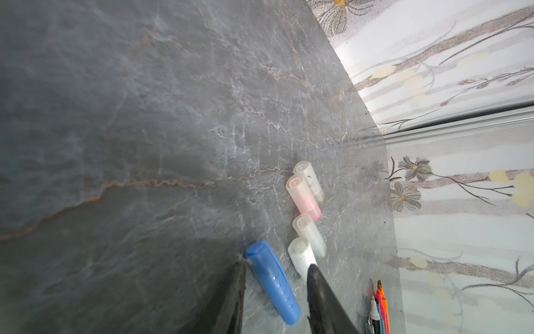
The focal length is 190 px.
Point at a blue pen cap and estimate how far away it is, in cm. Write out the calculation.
Location: (266, 266)
Edge pixels: (264, 289), (286, 276)
Size in pixels = sqrt((286 - 264)^2 + (289 - 276)^2) = 26 px
True size: about 1.4 cm
Depth = focal length * true size / size in pixels = 190 * 1.4 / 26 = 10.2 cm
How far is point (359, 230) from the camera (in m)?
0.279
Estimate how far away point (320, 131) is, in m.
0.206
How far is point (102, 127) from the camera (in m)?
0.061
